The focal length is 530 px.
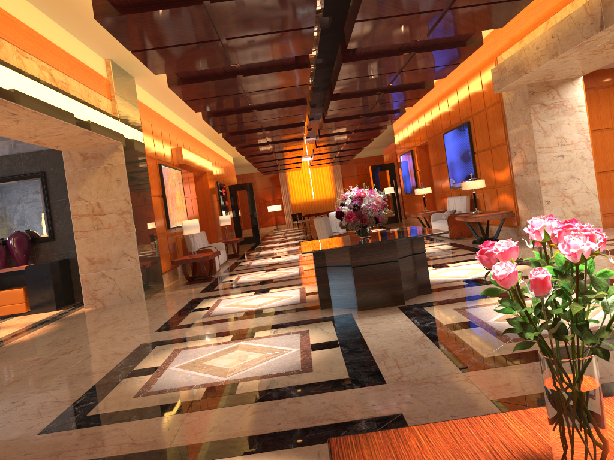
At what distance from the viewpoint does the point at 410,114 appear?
17347 mm

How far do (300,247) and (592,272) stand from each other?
594 inches

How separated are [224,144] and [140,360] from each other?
17365 mm

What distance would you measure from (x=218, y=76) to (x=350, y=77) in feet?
7.62

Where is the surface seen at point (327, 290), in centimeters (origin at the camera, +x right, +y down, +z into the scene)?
(23, 95, 621)

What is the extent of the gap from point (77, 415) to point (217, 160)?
17.9 meters

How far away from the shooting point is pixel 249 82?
8375 millimetres

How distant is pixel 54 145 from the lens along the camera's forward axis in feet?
27.7

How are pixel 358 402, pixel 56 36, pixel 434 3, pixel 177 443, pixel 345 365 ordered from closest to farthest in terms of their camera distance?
pixel 177 443
pixel 358 402
pixel 345 365
pixel 434 3
pixel 56 36

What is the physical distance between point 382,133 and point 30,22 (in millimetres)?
20674

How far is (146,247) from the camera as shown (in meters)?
9.59

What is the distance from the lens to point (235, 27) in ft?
19.2

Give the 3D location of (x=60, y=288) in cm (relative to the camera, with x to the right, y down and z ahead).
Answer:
(-446, 144, 960)

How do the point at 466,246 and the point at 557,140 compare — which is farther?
the point at 466,246

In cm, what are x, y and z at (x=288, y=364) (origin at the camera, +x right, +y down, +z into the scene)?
(-15, 124, 422)

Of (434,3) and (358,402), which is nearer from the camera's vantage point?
(358,402)

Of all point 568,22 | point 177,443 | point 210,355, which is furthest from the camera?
point 568,22

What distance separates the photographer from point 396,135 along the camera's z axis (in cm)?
1988

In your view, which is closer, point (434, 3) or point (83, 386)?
point (83, 386)

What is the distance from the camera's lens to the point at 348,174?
33.5 meters

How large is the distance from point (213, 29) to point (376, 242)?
9.59 ft

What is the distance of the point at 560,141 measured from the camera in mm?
8915

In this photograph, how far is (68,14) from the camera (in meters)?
7.02
